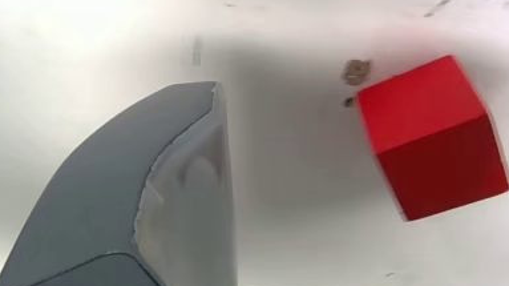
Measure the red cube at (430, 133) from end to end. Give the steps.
Physical size ≈ 5.4 cm
Endpoints: (406, 73), (459, 205)
Size in the image = √((459 − 406)² + (205 − 73)²) = 142 px
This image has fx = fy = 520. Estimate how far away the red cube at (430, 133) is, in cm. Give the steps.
Distance = focal length × physical size / size in the image = 520 × 5.4 / 142 = 19.8 cm
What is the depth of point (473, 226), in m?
0.258
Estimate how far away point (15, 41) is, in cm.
20.4
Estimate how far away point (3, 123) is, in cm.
22.8
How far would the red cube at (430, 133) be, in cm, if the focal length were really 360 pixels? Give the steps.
Distance = focal length × physical size / size in the image = 360 × 5.4 / 142 = 13.7 cm
